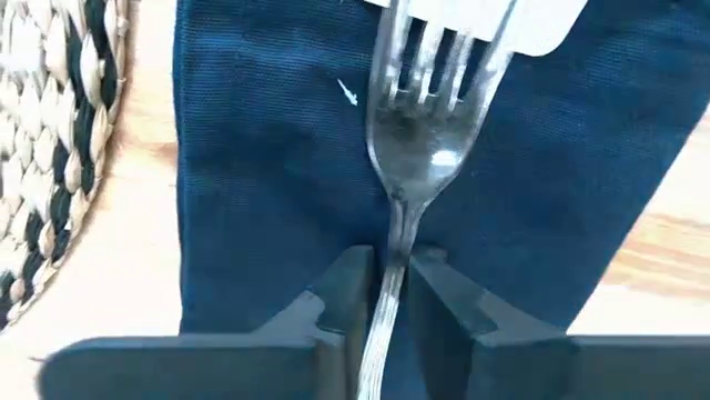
What's the depth to the spot at pixel (x=264, y=18)?
a) 0.081 m
b) 0.049 m
=> a
I want to know how far the spot at pixel (x=643, y=277) is from the camera.
a) 0.107 m
b) 0.052 m
=> a
What is the depth value of the spot at pixel (x=609, y=139)?
a) 0.155 m
b) 0.280 m
c) 0.086 m
=> c
Figure out whether the spot at pixel (x=227, y=25) or the spot at pixel (x=82, y=190) is nearer the camera.
a) the spot at pixel (x=227, y=25)
b) the spot at pixel (x=82, y=190)
=> a
